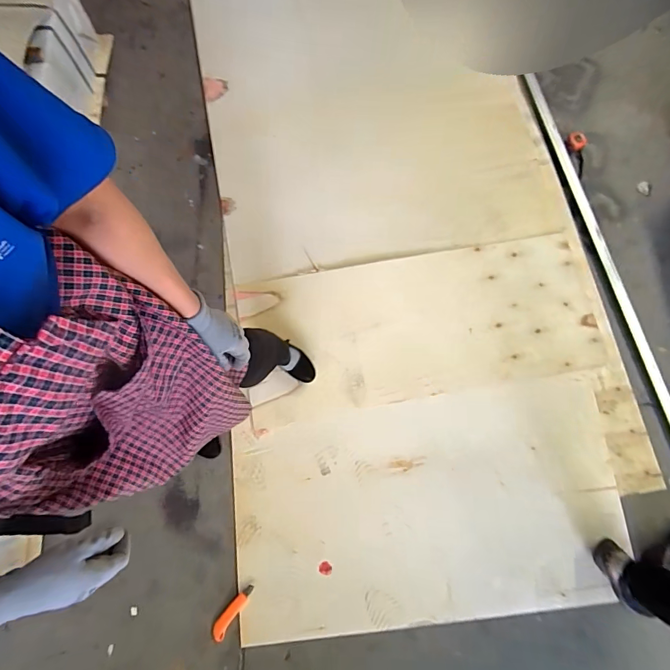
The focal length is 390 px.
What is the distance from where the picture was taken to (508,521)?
1.292 meters

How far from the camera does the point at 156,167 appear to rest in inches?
59.81

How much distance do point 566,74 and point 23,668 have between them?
2825 millimetres

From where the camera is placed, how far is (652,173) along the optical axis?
1.596 metres

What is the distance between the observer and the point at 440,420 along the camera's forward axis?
130.7 cm

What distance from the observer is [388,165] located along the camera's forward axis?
152.5cm

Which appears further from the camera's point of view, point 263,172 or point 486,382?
point 263,172

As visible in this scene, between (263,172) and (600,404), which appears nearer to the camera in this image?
(600,404)

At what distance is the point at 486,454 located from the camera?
1307 mm

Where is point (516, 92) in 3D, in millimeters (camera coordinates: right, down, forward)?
(731, -977, 1578)

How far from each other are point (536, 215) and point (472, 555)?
48.62 inches

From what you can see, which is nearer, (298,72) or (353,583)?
(353,583)

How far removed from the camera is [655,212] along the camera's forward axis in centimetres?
162.3

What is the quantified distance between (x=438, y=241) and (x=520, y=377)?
561 millimetres

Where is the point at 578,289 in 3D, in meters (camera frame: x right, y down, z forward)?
(0.900, -0.170, 1.447)

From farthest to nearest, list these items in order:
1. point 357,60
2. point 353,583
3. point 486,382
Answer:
1. point 357,60
2. point 486,382
3. point 353,583

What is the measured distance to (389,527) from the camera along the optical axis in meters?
1.271

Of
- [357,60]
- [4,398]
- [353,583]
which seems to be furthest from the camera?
[357,60]

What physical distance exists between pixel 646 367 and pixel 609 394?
174 millimetres

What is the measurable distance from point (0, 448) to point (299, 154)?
1.545m

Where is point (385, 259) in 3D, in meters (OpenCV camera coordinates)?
(0.184, -0.275, 1.432)

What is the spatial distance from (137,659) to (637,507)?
1644mm

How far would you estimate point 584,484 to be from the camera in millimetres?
1292
